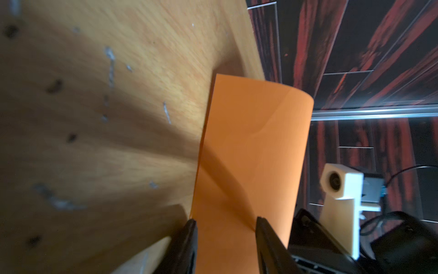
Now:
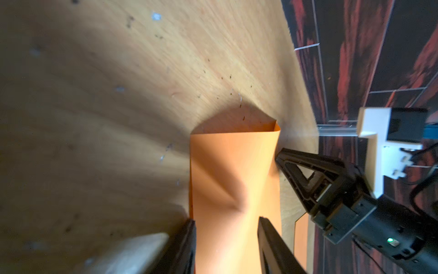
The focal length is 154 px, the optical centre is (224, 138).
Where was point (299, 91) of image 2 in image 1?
[253, 66]
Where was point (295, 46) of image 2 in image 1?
[248, 4]
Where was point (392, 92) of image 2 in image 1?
[344, 74]
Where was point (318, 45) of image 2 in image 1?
[275, 5]
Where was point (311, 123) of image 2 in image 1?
hidden
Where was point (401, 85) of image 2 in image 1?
[352, 67]
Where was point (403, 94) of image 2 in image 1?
[353, 76]
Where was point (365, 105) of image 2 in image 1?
[317, 89]
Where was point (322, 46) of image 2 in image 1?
[279, 8]
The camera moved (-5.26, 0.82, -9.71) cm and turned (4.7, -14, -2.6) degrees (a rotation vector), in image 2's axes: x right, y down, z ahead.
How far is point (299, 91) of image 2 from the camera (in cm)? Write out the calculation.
In image 1: (253, 66)
Lens distortion: small
Corrected for the turn = (253, 66) rotated by (-4.7, 14, 2.6) degrees = (296, 78)
Disparity in y = 78 - 91 = -13 px
Pixels from centre = 78 - 138 = -60 px
Depth = (focal length · move down - pixels from centre · move ahead) / disparity = (154 · 0.82 - (-60) · (-9.71)) / (-13) = (126.28 - 582.6) / (-13) = -456.32 / (-13) = 35.1 cm
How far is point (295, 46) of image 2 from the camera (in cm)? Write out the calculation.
In image 1: (248, 4)
Lens distortion: small, but non-square pixels can throw off triangulation
Depth ≈ 36.6 cm
